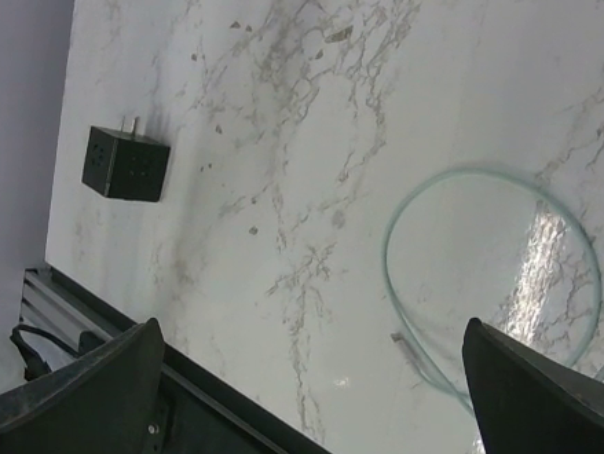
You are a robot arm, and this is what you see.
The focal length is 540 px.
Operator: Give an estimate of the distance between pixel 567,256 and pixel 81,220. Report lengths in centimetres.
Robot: 57.7 centimeters
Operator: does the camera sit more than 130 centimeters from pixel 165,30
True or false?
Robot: False
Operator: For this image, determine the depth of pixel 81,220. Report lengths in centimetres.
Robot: 68.0 centimeters
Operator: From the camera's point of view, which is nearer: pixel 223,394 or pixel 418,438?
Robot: Pixel 418,438
